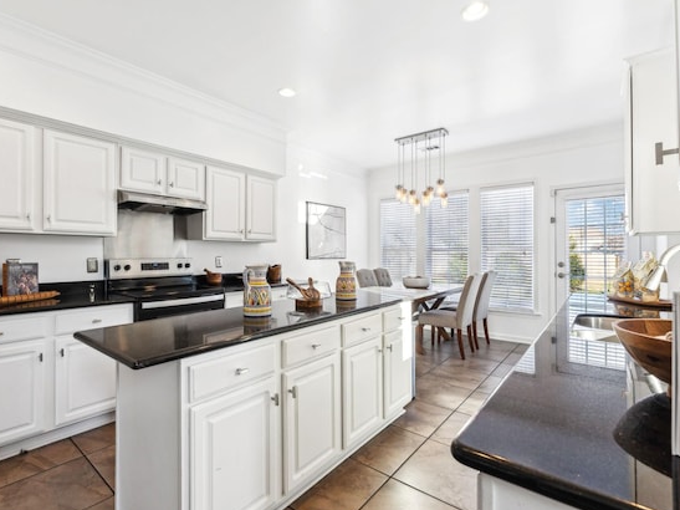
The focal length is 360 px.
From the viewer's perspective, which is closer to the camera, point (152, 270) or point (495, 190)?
point (152, 270)

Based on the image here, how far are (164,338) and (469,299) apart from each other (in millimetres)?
3512

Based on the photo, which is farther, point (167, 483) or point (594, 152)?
point (594, 152)

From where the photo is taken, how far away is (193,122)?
336 cm

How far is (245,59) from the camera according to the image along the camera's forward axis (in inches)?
110

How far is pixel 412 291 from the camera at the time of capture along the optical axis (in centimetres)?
419

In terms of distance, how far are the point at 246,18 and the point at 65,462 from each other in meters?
2.99

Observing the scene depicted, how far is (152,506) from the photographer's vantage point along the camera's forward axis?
4.57 feet

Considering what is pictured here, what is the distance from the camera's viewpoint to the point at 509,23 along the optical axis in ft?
8.00

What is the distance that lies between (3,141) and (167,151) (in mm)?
1138

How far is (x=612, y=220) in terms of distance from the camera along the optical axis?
178 inches

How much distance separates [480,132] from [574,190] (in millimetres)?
1412

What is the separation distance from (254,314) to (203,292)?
1555 millimetres

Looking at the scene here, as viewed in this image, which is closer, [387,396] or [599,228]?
[387,396]

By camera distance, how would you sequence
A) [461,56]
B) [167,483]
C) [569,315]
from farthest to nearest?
[461,56] > [569,315] > [167,483]

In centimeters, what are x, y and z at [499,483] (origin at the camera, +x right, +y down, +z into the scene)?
(28, 40, 65)

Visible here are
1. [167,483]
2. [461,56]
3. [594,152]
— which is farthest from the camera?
[594,152]

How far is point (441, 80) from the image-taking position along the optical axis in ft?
10.5

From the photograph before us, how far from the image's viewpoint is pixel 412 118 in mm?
4091

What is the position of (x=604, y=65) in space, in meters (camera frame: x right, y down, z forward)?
(2.11, -1.52, 3.02)

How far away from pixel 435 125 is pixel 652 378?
374 cm

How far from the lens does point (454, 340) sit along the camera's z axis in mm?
5125

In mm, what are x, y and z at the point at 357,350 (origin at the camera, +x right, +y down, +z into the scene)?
(97, 559, 2143)
